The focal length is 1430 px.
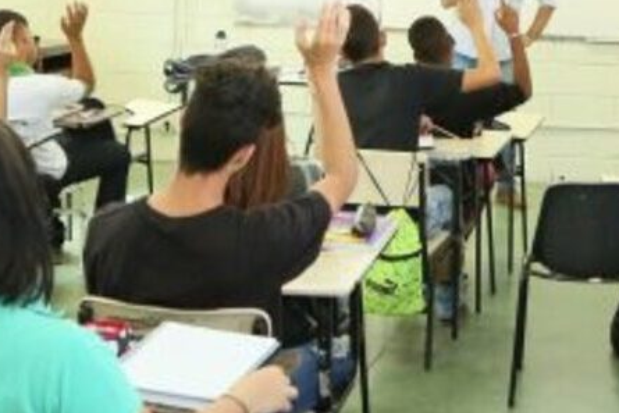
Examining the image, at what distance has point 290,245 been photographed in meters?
2.93

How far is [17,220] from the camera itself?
1964mm

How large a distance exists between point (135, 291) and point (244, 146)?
0.37 metres

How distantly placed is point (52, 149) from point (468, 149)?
168 centimetres

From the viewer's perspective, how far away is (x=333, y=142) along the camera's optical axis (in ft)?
10.4

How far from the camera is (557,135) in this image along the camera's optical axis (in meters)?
8.80

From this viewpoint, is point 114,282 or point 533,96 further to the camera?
point 533,96

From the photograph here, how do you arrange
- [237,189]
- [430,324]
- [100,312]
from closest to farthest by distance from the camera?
[100,312] < [237,189] < [430,324]

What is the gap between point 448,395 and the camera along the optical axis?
4.73 meters

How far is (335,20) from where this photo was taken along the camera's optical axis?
10.3 feet

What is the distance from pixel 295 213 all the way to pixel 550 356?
254 cm

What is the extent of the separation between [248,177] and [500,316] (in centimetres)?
265

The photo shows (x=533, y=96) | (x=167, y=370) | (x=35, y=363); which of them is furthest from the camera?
(x=533, y=96)

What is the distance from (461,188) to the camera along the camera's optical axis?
5322 millimetres

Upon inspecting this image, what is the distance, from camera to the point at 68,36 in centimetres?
630

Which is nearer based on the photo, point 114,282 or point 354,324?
point 114,282

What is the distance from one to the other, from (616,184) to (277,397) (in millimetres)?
2588

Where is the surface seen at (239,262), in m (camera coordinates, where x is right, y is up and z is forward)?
(-0.14, -0.11, 2.90)

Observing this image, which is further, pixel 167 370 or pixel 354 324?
pixel 354 324

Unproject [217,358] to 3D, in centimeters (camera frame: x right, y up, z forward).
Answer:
(-15, -25, 239)

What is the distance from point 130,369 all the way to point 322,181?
971 millimetres

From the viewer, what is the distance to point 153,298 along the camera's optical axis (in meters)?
2.93

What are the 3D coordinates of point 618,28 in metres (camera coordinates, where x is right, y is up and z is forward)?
(1.86, 1.07, 8.58)
